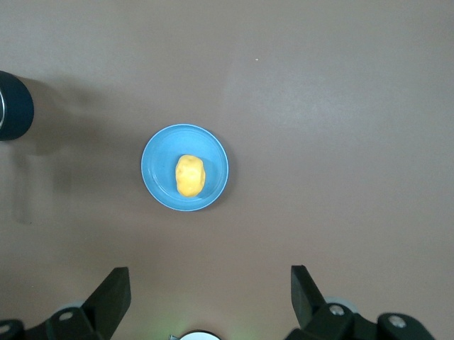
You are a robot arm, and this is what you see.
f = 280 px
Should the robot plan a wider path for the yellow potato than for the light-blue plate at (x=175, y=141)?
[a] no
[b] yes
-> a
For a product photo, which of the yellow potato or the light-blue plate at (x=175, y=141) would need the bigger light tent?
[a] the yellow potato
[b] the light-blue plate
-> b
